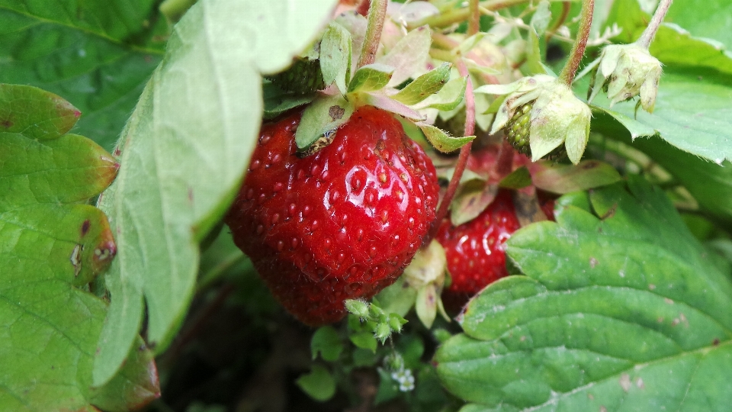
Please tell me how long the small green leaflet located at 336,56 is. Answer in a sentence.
Based on the photo, the length of the small green leaflet located at 336,56 is estimated at 10mm.
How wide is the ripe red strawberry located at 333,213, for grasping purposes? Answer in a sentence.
For the ripe red strawberry located at 333,213, the width is 31mm.
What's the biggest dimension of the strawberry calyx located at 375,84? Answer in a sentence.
Judging from the image, the strawberry calyx located at 375,84 is about 28mm long.
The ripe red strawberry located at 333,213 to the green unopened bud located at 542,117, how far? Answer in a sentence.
The ripe red strawberry located at 333,213 and the green unopened bud located at 542,117 sit about 35mm from each other.
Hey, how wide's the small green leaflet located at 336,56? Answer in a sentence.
The width of the small green leaflet located at 336,56 is 4mm.
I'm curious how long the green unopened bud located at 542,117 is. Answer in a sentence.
The true length of the green unopened bud located at 542,117, not its pixel size, is 18mm.
